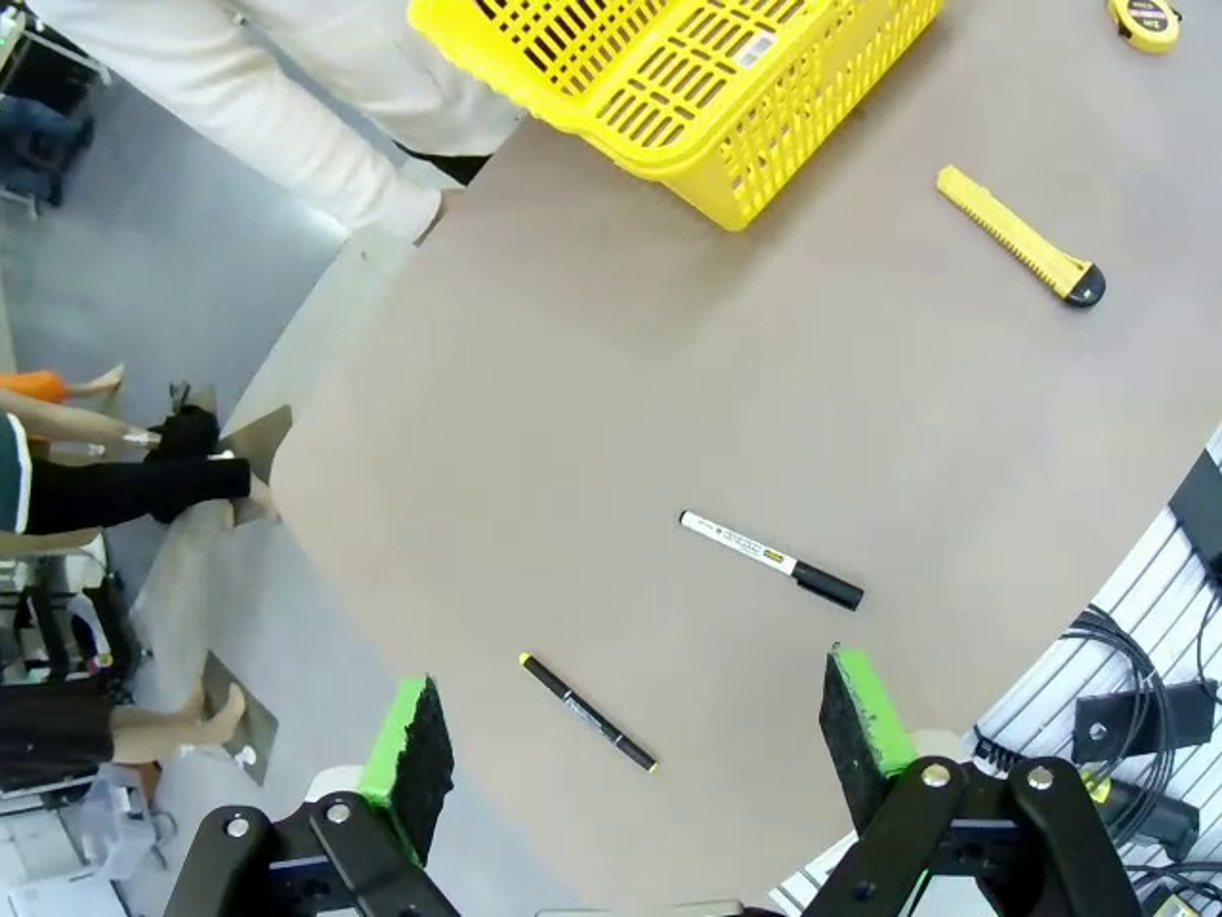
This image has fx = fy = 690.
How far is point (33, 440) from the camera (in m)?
1.509
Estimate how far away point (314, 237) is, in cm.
186.7
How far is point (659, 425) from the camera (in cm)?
50.1
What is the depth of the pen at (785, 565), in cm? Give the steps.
Actual size ~ 13.8 cm
Endpoints: (680, 515), (859, 601)
Apparent size = sqrt((859 - 680)**2 + (601 - 515)**2) = 199 px
Depth = focal length * actual size / apparent size = 690 * 13.8 / 199 = 47.8 cm
